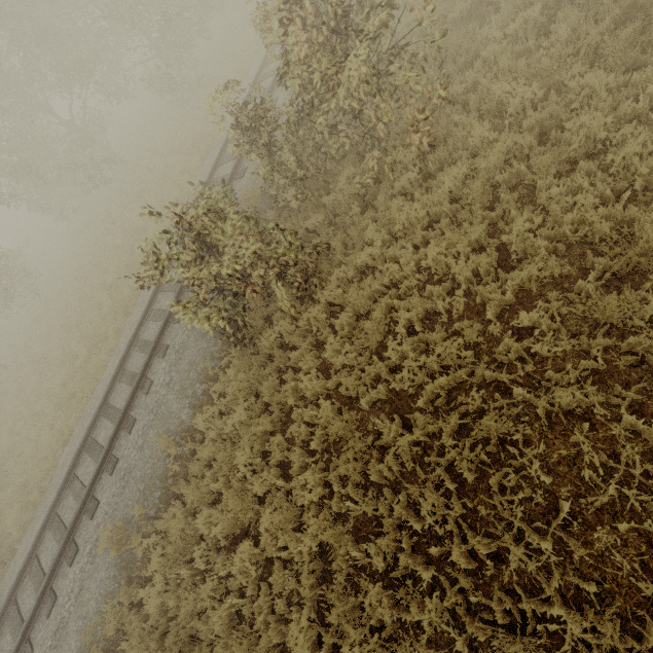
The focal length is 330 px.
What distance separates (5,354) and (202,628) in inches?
888

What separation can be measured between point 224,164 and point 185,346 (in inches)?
282

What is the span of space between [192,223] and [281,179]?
2.76 m

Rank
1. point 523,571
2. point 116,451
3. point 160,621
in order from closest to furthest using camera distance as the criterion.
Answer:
point 523,571 → point 160,621 → point 116,451

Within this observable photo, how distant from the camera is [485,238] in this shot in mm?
5759

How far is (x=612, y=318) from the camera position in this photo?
4242 millimetres

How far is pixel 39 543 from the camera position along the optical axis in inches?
348

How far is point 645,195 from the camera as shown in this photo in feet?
15.5

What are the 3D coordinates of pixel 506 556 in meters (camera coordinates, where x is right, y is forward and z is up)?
(2.22, 4.06, -2.84)

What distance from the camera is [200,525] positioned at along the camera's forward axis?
6412mm

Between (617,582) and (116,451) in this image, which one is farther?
(116,451)

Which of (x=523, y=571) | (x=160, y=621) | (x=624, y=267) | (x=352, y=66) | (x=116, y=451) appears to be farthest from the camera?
(x=116, y=451)

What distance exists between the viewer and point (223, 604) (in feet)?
19.1

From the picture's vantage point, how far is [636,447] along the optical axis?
12.1 feet

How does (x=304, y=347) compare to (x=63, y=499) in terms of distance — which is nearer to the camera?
(x=304, y=347)

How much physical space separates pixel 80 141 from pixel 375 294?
82.5 ft

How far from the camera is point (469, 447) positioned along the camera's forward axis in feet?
14.4

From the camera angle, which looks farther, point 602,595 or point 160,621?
point 160,621

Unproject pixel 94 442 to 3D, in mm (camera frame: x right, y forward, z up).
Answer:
(-6606, 9356, -3308)

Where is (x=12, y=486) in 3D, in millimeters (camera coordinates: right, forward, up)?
(-11573, 12143, -5926)

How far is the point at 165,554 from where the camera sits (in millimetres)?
6995

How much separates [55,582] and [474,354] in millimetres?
10880
